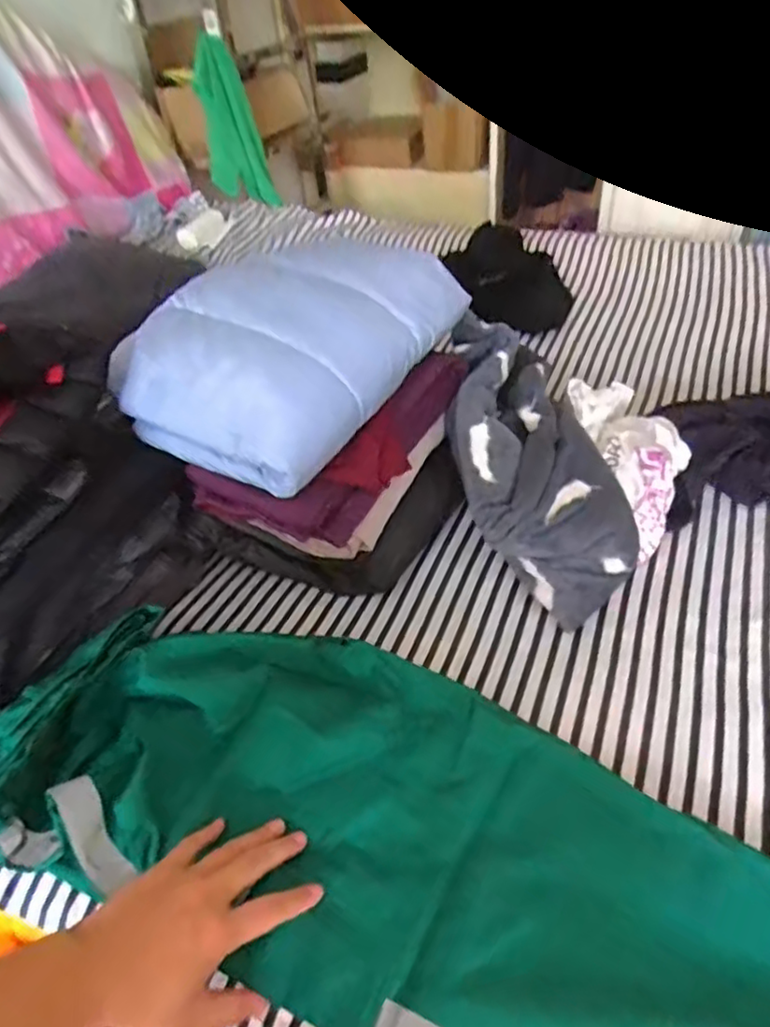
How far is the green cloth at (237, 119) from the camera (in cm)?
161.6
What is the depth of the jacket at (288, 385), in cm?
73.0
